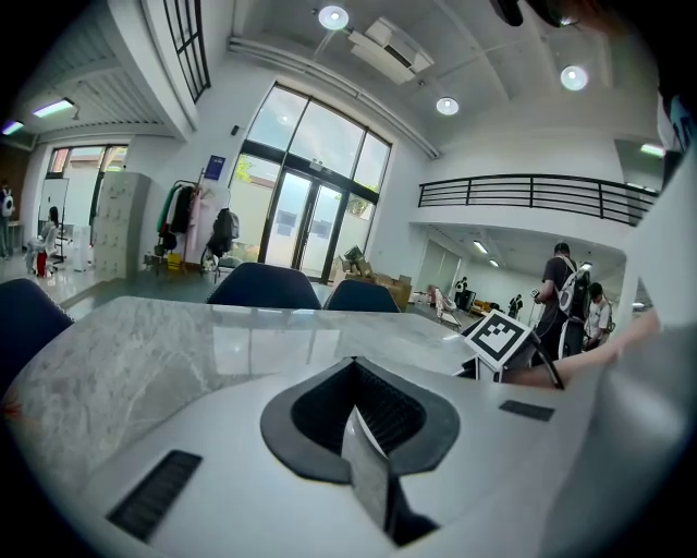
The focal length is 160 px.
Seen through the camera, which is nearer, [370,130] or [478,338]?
[478,338]

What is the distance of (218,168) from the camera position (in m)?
2.247

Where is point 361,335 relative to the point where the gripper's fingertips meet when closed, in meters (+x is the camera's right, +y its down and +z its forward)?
(0.027, 0.118, 0.360)

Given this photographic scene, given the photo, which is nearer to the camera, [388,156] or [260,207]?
[260,207]

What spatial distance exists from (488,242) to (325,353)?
225.47 inches

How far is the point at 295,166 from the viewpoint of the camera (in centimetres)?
318.5

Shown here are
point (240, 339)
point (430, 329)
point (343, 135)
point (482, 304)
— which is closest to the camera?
point (240, 339)

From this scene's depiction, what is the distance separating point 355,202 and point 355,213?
287 millimetres

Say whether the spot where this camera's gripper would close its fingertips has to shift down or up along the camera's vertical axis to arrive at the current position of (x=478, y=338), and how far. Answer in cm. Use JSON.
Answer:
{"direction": "down", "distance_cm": 2.9}

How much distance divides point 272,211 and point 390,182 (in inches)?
126.39

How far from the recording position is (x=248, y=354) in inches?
10.32

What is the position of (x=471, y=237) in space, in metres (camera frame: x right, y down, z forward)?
(3.756, -1.234, 4.347)

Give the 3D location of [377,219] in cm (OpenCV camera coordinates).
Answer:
(77.1, -156.6, 432.6)

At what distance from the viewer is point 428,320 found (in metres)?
0.760

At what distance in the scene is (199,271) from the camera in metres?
2.402

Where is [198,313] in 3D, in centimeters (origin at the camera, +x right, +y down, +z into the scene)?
(-36.7, 8.9, 31.6)

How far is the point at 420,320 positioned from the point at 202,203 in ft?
11.453

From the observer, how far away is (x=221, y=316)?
0.343 meters

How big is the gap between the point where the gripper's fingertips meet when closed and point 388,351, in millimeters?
346

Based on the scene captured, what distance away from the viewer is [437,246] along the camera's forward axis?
5.834 meters

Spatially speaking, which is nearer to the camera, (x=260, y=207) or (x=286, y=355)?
(x=286, y=355)

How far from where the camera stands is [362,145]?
3774 millimetres

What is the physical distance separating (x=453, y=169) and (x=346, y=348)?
5.598m

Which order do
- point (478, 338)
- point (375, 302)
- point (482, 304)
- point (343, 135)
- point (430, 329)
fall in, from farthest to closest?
point (482, 304) > point (343, 135) > point (375, 302) > point (430, 329) > point (478, 338)

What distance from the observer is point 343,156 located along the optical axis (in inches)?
143.56

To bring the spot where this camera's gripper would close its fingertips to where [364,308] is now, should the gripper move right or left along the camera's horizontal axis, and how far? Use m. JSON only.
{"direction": "right", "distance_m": 0.065}

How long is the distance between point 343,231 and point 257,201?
214.6 cm
